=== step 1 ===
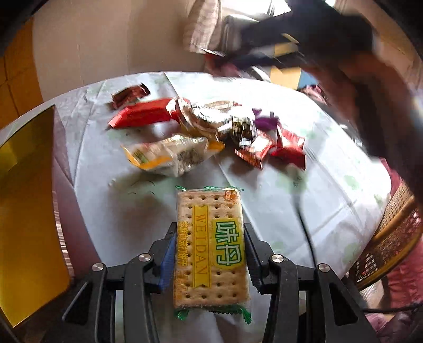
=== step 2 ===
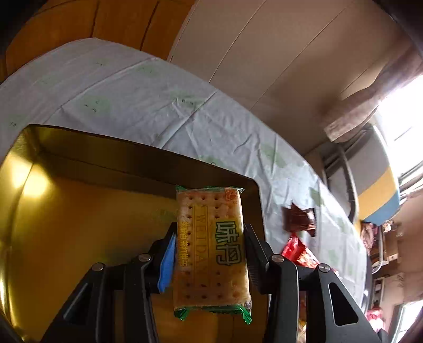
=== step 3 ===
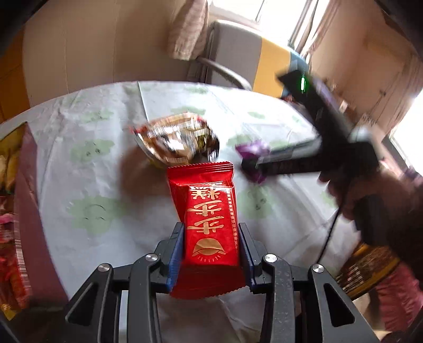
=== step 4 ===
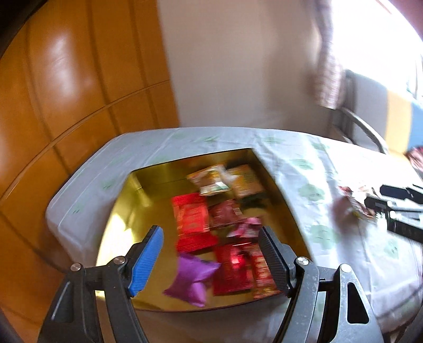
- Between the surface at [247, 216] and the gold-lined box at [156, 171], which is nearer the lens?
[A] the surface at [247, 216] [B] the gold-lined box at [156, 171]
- A
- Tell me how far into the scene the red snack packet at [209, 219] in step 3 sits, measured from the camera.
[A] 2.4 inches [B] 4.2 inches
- B
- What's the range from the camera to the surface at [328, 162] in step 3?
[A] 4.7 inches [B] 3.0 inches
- A
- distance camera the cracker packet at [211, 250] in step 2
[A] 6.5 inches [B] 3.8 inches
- B
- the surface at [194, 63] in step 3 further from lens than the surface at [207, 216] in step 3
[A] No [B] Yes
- B
